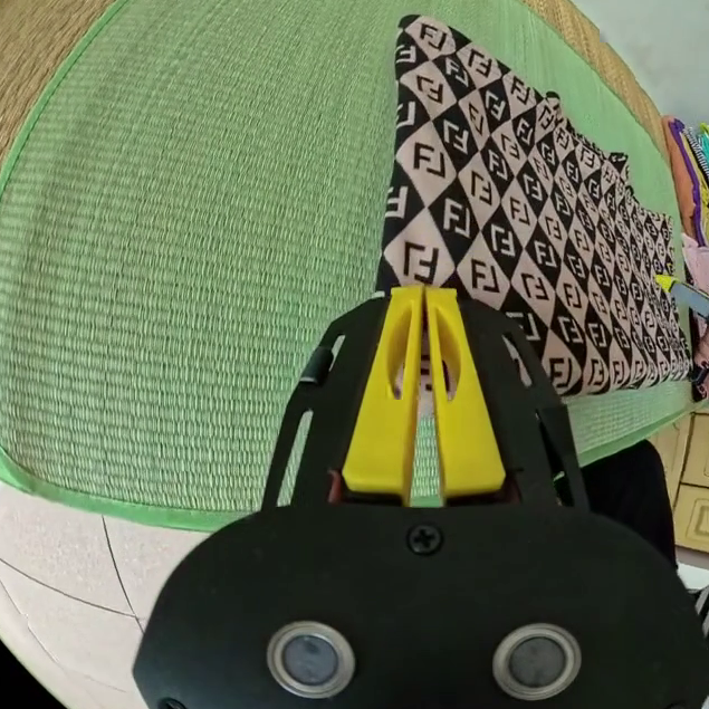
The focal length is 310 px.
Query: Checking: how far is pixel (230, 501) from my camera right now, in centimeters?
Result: 16.5
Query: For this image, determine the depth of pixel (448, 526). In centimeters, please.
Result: 5.3
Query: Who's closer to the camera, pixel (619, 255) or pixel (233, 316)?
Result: pixel (233, 316)
